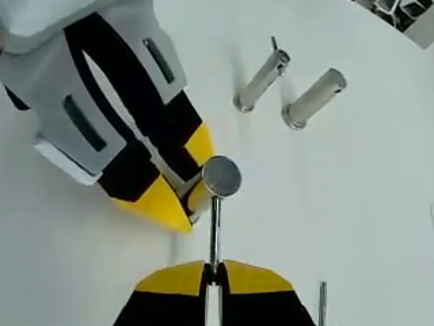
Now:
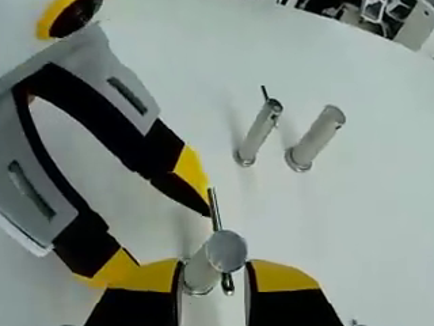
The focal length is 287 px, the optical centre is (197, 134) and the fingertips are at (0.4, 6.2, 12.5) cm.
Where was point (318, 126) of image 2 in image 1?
[317, 88]
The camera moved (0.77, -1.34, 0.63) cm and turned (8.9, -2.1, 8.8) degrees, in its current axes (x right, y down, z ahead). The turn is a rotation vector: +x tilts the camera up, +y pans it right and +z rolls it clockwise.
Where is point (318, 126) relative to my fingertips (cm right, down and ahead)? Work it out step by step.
Match in image 1: (317, 88)
Lens distortion: too large to triangulate
Depth ≈ 20.7 cm
Right of the camera ≈ 9.3 cm
Down from the camera ≈ -0.6 cm
Offset = (right, down, depth) - fingertips = (9.3, -0.6, 20.7) - (0.4, 6.2, 12.5) = (8.9, -6.8, 8.2) cm
Would closing now pinch that exact spot? no
